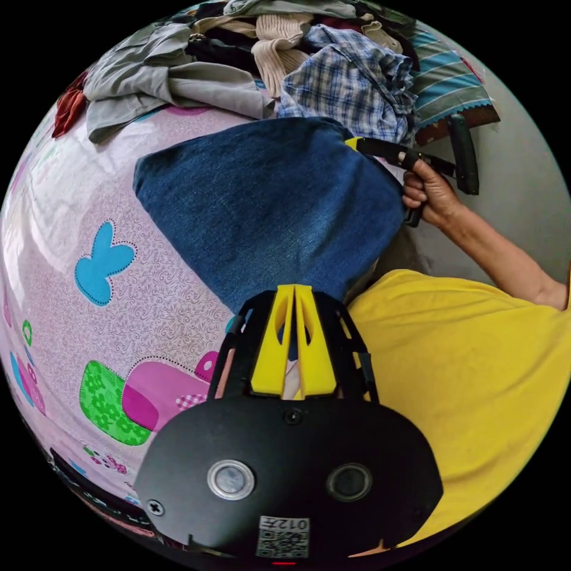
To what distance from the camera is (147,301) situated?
14.1 centimetres

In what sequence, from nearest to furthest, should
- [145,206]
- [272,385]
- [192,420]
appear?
[192,420]
[272,385]
[145,206]

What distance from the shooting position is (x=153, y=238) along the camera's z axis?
5.58 inches

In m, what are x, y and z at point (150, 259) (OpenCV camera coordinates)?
(-0.144, -0.033, 0.142)

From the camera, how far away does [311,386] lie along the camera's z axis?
0.063 metres

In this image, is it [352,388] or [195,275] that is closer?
[352,388]

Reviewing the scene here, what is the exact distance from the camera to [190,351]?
0.160 m

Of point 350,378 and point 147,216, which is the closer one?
point 350,378

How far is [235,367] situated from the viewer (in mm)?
68

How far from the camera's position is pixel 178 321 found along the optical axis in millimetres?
156

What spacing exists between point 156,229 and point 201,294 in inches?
3.50

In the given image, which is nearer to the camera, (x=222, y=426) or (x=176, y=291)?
(x=222, y=426)

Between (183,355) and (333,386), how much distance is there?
166 mm

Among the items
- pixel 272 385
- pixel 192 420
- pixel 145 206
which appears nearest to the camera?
pixel 192 420

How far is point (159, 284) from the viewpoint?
14.7 centimetres

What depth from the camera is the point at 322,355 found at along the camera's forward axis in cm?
7.4

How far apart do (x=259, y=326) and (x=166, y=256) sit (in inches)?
5.52

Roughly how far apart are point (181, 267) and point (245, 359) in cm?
13.8

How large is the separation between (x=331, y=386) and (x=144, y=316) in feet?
0.609

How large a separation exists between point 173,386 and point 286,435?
0.178 metres

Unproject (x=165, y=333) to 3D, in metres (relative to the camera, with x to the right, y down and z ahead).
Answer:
(-0.130, 0.046, 0.148)

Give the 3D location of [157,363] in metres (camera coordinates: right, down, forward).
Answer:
(-0.141, 0.080, 0.141)

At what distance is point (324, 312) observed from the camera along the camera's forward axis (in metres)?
0.098
